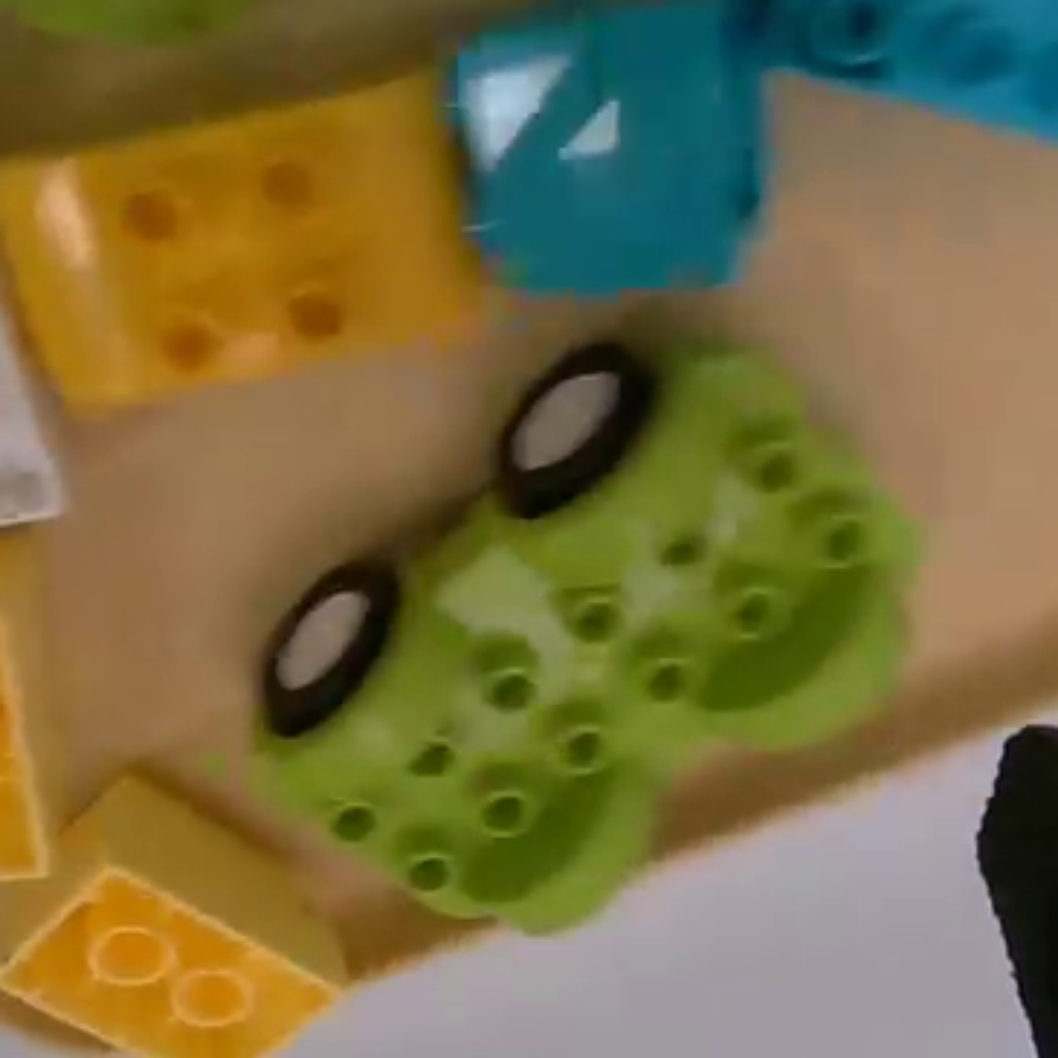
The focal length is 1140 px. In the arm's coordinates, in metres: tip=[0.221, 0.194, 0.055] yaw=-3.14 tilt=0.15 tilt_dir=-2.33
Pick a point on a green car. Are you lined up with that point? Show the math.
Green car: at (682, 569)
Going straight down, the gripper lands at: (356, 421)
Offset right in the picture ≈ 0.046 m
Offset up in the picture ≈ -0.016 m
Picture right, in the arm's axes = (cos(yaw), sin(yaw)) = (cos(-3.14), sin(-3.14)) = (-1.000, -0.002)
Picture up, in the arm's axes = (-sin(yaw), cos(yaw)) = (0.002, -1.000)
Move = offset right × picture right + offset up × picture up = 0.046 × (-1.000, -0.002) + (-0.016) × (0.002, -1.000) = (-0.046, 0.016) m
New position = tip + move = (0.221, 0.194) + (-0.046, 0.016) = (0.175, 0.210) m
Distance to move = √((-0.046)² + 0.016²) = 0.049 m
Lined up (within 0.02 m)? 0.049 ≥ 0.02, so no
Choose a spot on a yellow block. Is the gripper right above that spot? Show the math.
Yellow block: at (268, 242)
Going straight down, the gripper lands at: (356, 421)
Offset right in the picture ≈ -0.011 m
Offset up in the picture ≈ 0.034 m
Picture right, in the arm's axes = (cos(yaw), sin(yaw)) = (cos(-3.14), sin(-3.14)) = (-1.000, -0.002)
Picture up, in the arm's axes = (-sin(yaw), cos(yaw)) = (0.002, -1.000)
Move = offset right × picture right + offset up × picture up = -0.011 × (-1.000, -0.002) + 0.034 × (0.002, -1.000) = (0.011, -0.034) m
New position = tip + move = (0.221, 0.194) + (0.011, -0.034) = (0.232, 0.160) m
Distance to move = √(0.011² + (-0.034)²) = 0.036 m
Lined up (within 0.02 m)? 0.036 ≥ 0.02, so no
